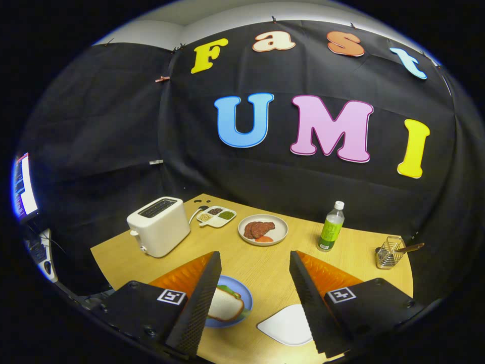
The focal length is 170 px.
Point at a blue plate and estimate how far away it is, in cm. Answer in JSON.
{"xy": [227, 281], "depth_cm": 37.1}
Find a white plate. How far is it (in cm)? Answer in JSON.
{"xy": [276, 234], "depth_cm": 63.3}
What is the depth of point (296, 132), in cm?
66.8
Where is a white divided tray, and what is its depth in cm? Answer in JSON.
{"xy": [215, 221], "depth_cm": 69.4}
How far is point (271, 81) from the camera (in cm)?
61.3
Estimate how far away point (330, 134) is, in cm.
61.0
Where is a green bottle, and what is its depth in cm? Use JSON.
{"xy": [335, 218], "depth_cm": 47.5}
